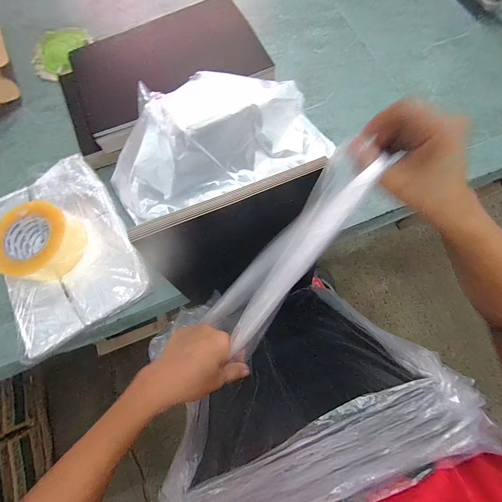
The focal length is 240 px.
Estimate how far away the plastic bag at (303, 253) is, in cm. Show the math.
Opposite edges: (385, 152), (231, 355)
Physical size: about 25.5 cm
Size in pixels = sqrt((385 - 231)^2 + (355 - 152)^2) = 255 px
Distance from the camera = focal length * physical size / size in pixels = 240 * 25.5 / 255 = 24.0 cm
